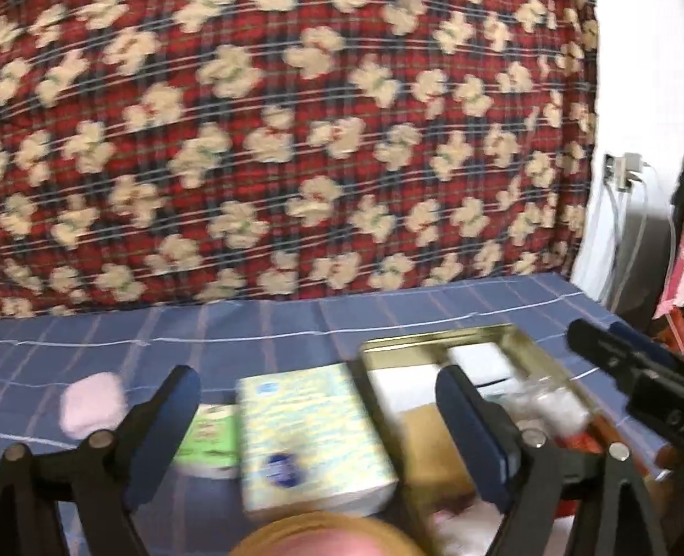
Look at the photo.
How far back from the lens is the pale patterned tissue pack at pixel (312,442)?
It's roughly 0.209 m from the lens.

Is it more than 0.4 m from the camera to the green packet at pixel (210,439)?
No.

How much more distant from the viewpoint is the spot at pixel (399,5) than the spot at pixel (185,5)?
Roughly 0.063 m farther from the camera.

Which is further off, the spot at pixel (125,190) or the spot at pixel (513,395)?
The farther one is the spot at pixel (125,190).

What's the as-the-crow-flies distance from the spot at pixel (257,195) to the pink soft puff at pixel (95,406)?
Close to 0.322 m.

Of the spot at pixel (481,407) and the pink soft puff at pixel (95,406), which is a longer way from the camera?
That's the pink soft puff at pixel (95,406).

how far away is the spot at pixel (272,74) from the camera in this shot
It's about 0.358 m away.

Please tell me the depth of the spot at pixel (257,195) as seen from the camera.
0.426 m from the camera.

